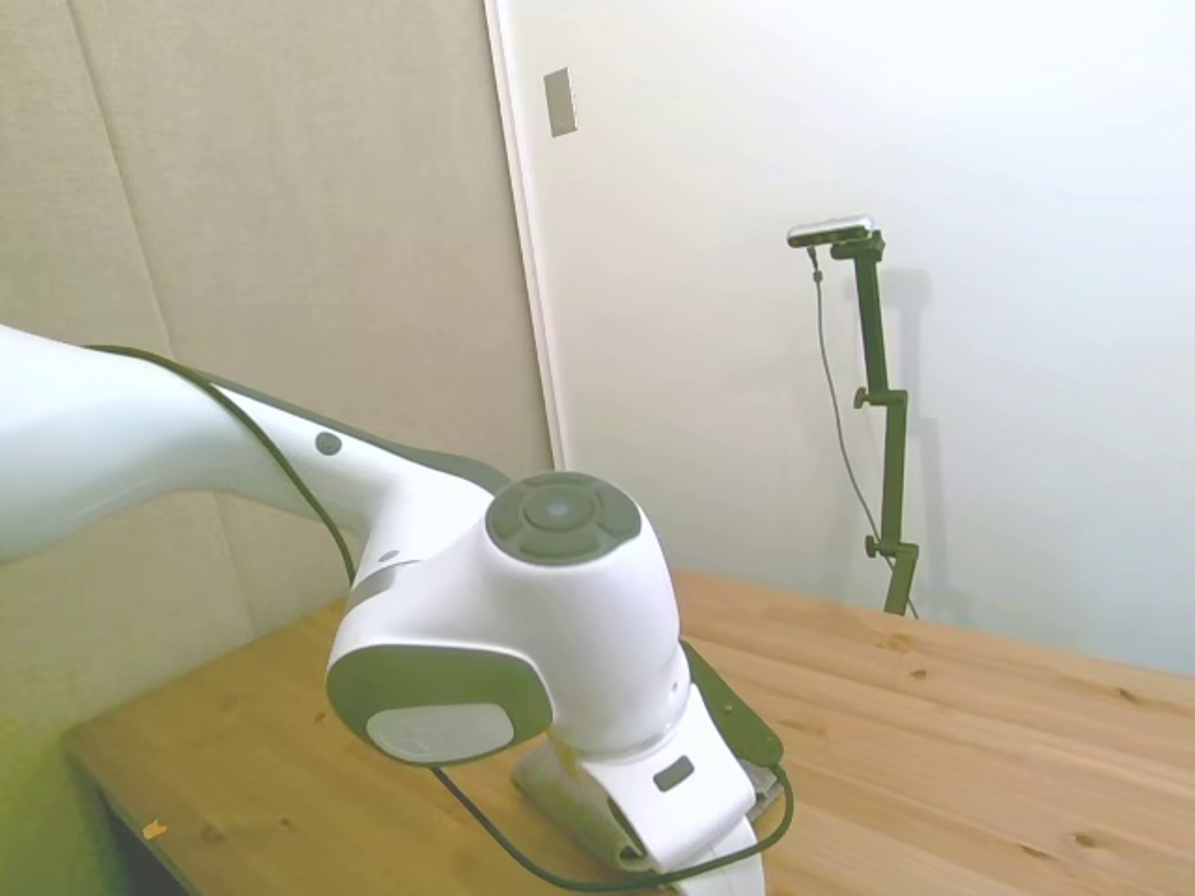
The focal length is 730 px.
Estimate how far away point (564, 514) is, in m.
0.33
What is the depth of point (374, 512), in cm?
42.8
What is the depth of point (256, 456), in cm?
39.3
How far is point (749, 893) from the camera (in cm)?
38.2
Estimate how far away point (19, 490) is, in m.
0.29
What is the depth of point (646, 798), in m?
0.37
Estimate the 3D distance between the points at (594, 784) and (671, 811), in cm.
4.5
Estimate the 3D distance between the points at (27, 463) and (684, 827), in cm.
32.9
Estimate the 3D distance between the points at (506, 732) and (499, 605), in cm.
6.7
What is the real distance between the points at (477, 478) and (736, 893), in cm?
26.3
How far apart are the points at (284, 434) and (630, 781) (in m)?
0.26
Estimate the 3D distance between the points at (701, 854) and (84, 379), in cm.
36.5
